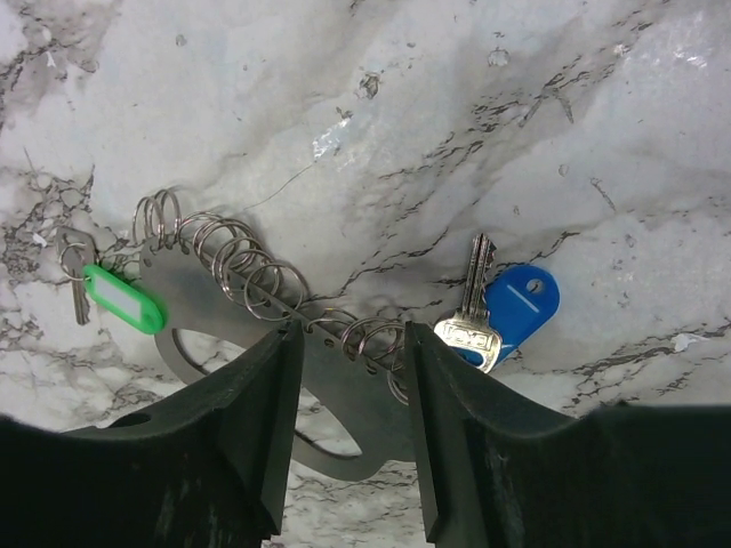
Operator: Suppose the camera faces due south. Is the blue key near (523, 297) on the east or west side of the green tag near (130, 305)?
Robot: West
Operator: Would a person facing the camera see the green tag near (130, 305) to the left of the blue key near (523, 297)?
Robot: No
